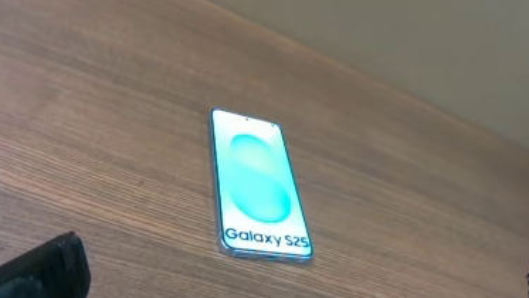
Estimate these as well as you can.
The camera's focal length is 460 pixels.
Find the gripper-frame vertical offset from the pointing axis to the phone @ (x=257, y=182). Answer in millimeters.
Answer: 144 millimeters down
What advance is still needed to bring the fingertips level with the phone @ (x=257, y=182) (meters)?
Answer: 0.219 meters
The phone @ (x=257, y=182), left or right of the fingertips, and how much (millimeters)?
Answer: 46 millimeters to the left
